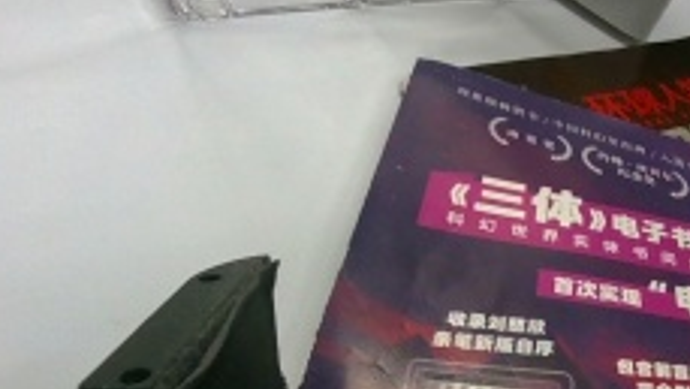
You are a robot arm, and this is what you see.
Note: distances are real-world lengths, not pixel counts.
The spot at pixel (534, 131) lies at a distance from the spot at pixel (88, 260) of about 15 cm.
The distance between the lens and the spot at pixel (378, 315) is 16 cm.
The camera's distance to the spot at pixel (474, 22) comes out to 30 cm.
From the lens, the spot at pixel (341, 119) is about 24 cm away.
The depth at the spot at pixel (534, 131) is 23 cm.
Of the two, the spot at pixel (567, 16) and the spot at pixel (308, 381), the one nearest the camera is the spot at pixel (308, 381).
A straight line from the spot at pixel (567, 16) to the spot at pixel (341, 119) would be 16 cm long.
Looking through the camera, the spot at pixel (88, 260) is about 18 cm away.
